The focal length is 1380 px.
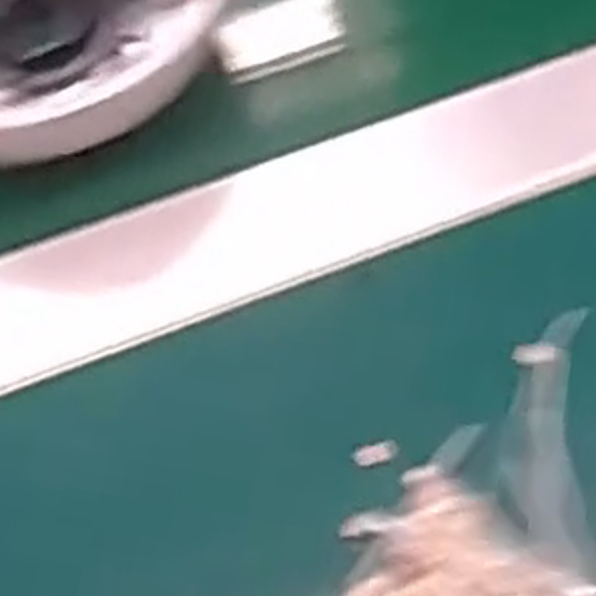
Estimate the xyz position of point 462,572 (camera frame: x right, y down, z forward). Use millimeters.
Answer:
(39, 65, 329)

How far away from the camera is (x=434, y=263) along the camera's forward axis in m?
0.38

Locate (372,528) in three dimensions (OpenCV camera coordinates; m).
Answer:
(0.018, 0.055, 0.334)

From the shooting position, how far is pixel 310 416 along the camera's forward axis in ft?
1.20

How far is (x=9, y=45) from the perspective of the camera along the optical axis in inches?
16.17

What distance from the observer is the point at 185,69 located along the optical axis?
398 millimetres

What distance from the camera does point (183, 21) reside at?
1.279 ft

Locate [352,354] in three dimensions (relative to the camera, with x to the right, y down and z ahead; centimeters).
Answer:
(1.5, 1.5, 36.9)

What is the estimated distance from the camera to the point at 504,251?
0.39 meters

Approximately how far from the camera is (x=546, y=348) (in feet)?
1.17

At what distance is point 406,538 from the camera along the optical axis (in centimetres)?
33.5

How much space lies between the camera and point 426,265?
375 millimetres
